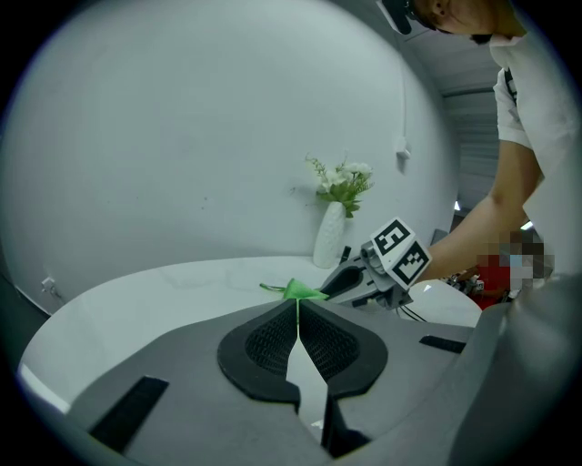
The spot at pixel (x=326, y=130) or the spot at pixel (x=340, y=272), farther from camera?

the spot at pixel (x=326, y=130)

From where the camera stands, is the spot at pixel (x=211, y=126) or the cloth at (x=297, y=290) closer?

the cloth at (x=297, y=290)

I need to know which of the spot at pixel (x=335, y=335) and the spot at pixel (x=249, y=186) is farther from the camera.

the spot at pixel (x=249, y=186)

